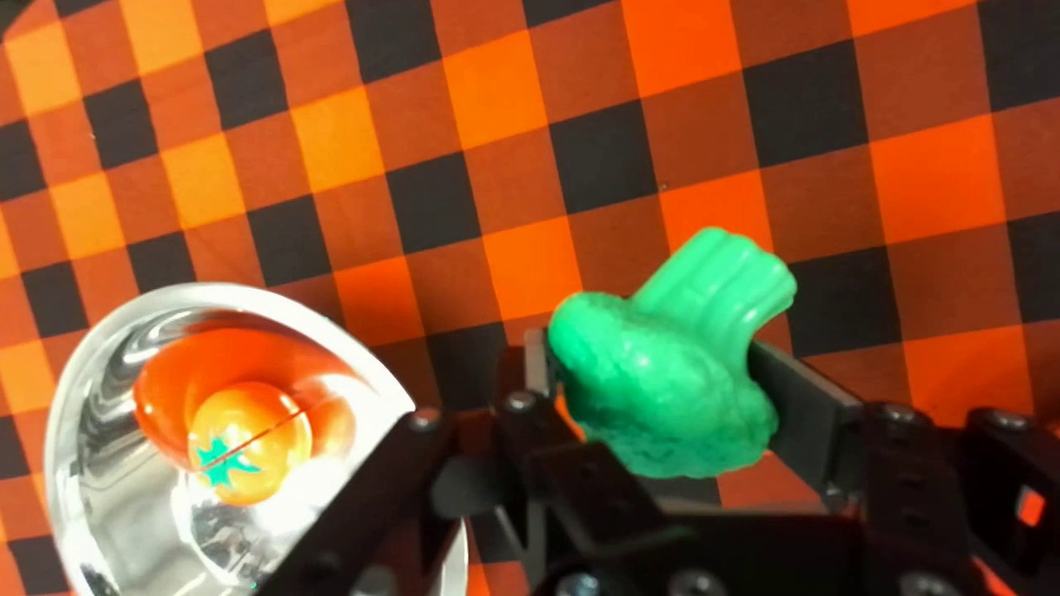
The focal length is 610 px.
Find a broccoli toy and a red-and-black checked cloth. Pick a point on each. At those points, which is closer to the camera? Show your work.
Broccoli toy: at (662, 382), depth: about 13.1 cm
Red-and-black checked cloth: at (349, 157), depth: about 28.9 cm
Depths: 13.1 < 28.9
Closer to the camera: broccoli toy
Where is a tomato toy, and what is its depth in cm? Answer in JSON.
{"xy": [249, 446], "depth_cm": 28.2}
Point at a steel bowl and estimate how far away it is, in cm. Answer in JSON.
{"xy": [71, 463], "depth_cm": 27.2}
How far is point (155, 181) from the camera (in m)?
0.318
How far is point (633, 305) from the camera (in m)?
0.149
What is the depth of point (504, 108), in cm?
26.7
